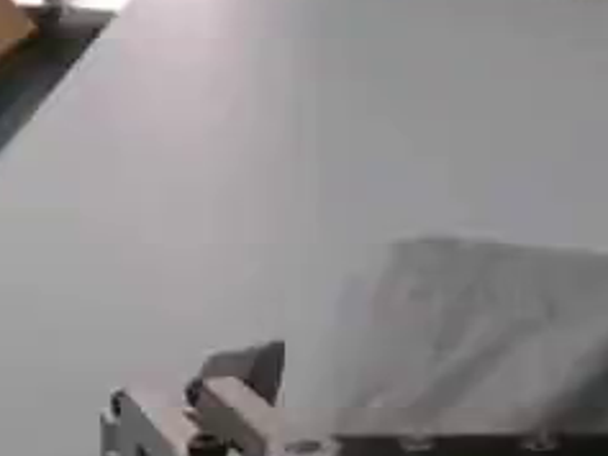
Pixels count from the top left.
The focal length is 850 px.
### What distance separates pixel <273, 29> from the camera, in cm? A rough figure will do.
It's 46 centimetres away.

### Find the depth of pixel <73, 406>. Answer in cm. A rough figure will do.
The camera is 26 centimetres from pixel <73, 406>.

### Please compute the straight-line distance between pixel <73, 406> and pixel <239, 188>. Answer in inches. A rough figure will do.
It's about 4 inches.

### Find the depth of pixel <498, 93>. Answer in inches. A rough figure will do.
Looks like 16 inches.

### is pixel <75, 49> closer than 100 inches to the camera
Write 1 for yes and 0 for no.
1

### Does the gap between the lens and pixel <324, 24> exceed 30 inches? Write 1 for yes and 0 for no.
0

